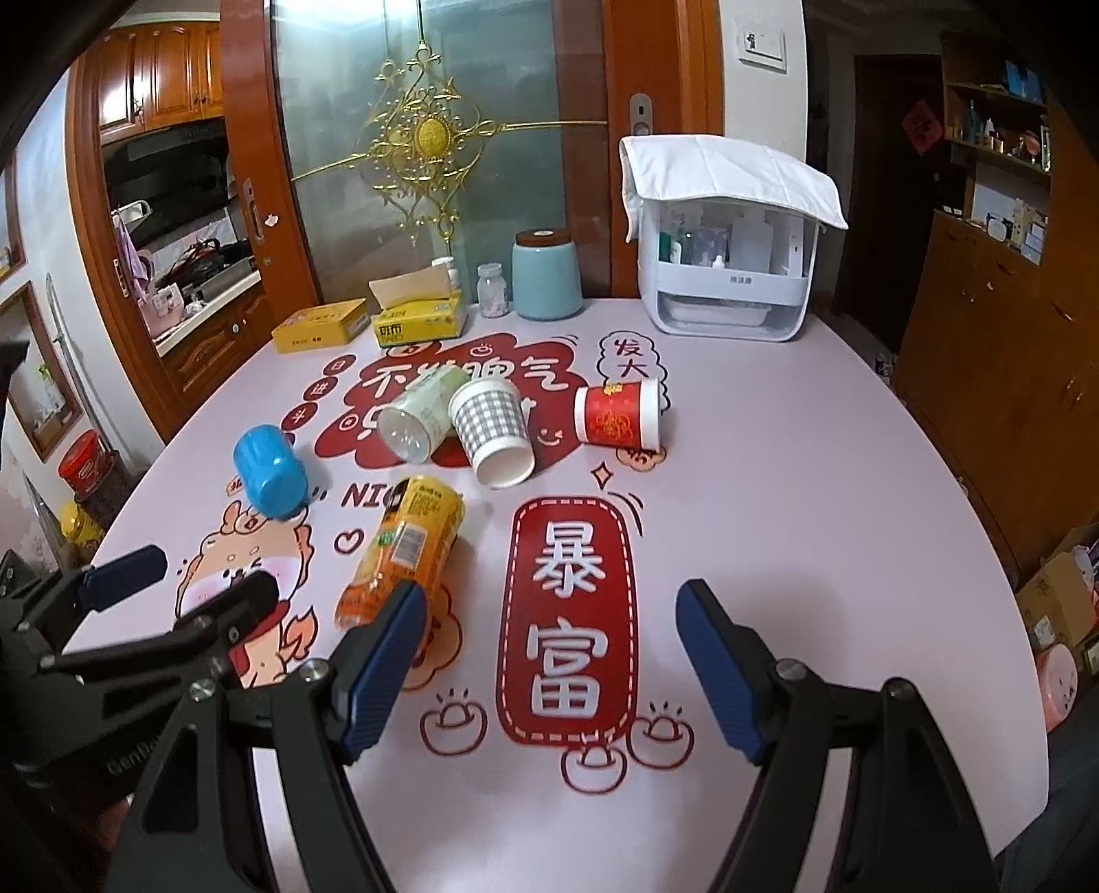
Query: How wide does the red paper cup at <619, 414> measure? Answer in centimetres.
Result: 7.9 cm
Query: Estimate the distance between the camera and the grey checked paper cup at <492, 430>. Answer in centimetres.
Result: 34.9 cm
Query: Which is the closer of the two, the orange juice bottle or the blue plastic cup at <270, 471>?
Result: the orange juice bottle
